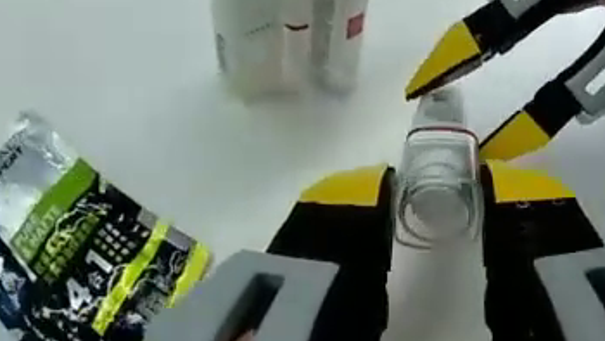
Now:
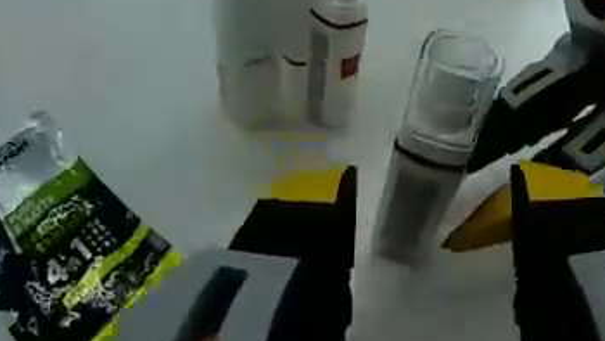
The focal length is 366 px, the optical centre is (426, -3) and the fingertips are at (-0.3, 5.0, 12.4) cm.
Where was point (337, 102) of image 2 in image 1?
[344, 65]
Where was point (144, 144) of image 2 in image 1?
[144, 130]
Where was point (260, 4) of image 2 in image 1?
out of view
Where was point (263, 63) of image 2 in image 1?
[266, 29]
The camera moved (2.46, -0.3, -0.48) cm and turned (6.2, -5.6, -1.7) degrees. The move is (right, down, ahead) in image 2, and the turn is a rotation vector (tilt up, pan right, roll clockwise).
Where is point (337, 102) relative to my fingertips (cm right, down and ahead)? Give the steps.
Match in image 1: (344, 65)
Lens distortion: small
Without the rotation = (344, 65) rotated by (-6.2, 5.6, 1.7) degrees = (377, 103)
Parallax in x = 377 - 337 = 40 px
Pixels from centre = 377 - 426 = -49 px
Depth = (focal length × move right - pixels from centre × move ahead) / parallax = (366 × 2.46 - (-49) × (-0.48)) / 40 = (900.36 - 23.52) / 40 = 876.84 / 40 = 21.9 cm
Right of the camera ≈ -5.6 cm
Down from the camera ≈ 6.6 cm
Offset = (right, down, depth) - fingertips = (-5.6, 6.6, 21.9) - (-0.3, 5.0, 12.4) = (-5.3, 1.6, 9.5) cm
Would the fingertips close on that exact spot? no
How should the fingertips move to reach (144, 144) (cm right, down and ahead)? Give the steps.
Match in image 1: (144, 130)
Lens distortion: too large to triangulate
Depth by eye ≈ 15.6 cm
Right of the camera ≈ -16.8 cm
Down from the camera ≈ 8.7 cm
Offset = (right, down, depth) - fingertips = (-16.8, 8.7, 15.6) - (-0.3, 5.0, 12.4) = (-16.5, 3.7, 3.2) cm
Would the fingertips close on that exact spot? no
